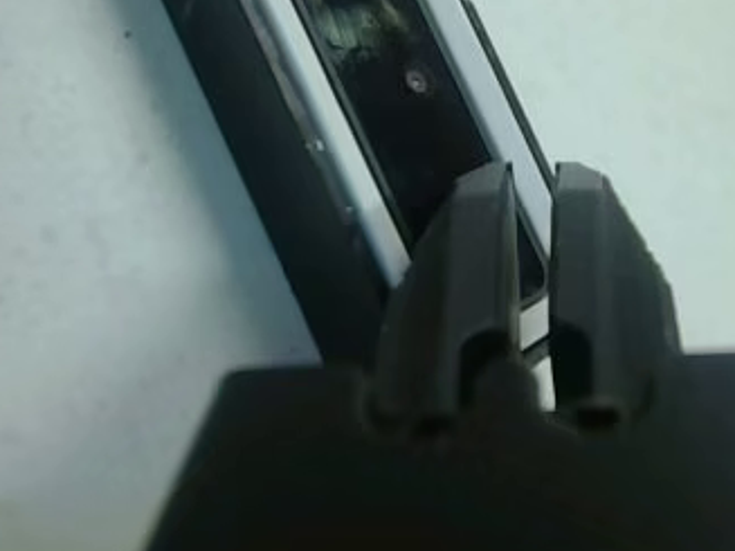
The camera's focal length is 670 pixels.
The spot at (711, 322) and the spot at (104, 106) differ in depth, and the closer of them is the spot at (104, 106).
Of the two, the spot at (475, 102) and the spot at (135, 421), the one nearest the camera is the spot at (135, 421).
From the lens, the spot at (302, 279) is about 11.0 centimetres away.
